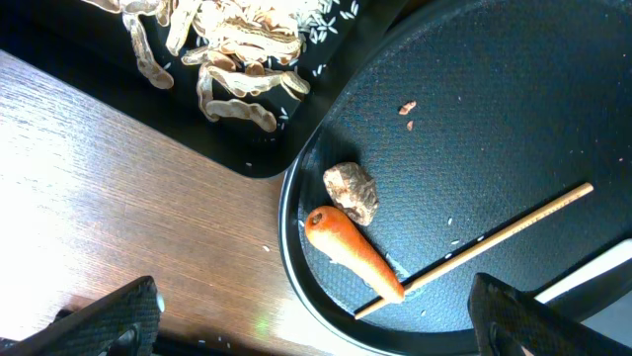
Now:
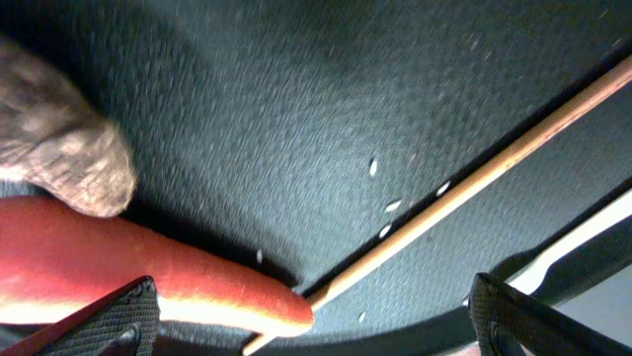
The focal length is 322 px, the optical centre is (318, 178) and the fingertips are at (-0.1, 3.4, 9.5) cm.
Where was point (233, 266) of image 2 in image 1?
[379, 256]
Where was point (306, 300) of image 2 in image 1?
[402, 286]
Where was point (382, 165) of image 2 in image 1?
[453, 221]
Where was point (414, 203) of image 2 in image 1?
[465, 243]
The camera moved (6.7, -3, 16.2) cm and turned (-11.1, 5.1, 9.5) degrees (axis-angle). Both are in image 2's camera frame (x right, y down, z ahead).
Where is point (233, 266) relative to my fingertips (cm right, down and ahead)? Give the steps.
In image 1: (379, 256)
Lens distortion: small
Corrected for the turn = (379, 256) rotated by (11.1, -5.1, -9.5) degrees = (355, 183)
Parallax in x = 355 - 233 = 122 px
Pixels from centre = 355 - 318 = 37 px
Depth = (focal length * move right - pixels from centre * move ahead) / parallax = (322 * 6.7 - 37 * 16.2) / 122 = (2157.4 - 599.4) / 122 = 1558 / 122 = 12.8 cm
Right of the camera = (x - centre x) * depth / focal length = (233 - 318) * 12.8 / 322 = -3.4 cm
Down from the camera = (y - centre y) * depth / focal length = (266 - 178) * 12.8 / 322 = 3.5 cm
From the fingertips = (right, down, depth) - fingertips = (-3.4, 3.5, 12.8) - (-0.1, 3.4, 9.5) = (-3.3, 0.1, 3.3) cm
Between the fingers? no
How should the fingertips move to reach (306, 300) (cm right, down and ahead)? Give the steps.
In image 1: (402, 286)
Lens distortion: small
Corrected for the turn = (402, 286) rotated by (11.1, -5.1, -9.5) degrees = (380, 207)
Parallax in y = 207 - 300 = -93 px
Pixels from centre = 207 - 178 = 29 px
Depth = (focal length * move down - pixels from centre * move ahead) / parallax = (322 * (-3) - 29 * 16.2) / (-93) = (-966 - 469.8) / (-93) = -1435.8 / (-93) = 15.4 cm
Right of the camera = (x - centre x) * depth / focal length = (306 - 318) * 15.4 / 322 = -0.6 cm
Down from the camera = (y - centre y) * depth / focal length = (300 - 178) * 15.4 / 322 = 5.8 cm
From the fingertips = (right, down, depth) - fingertips = (-0.6, 5.8, 15.4) - (-0.1, 3.4, 9.5) = (-0.5, 2.4, 5.9) cm
Between the fingers? no
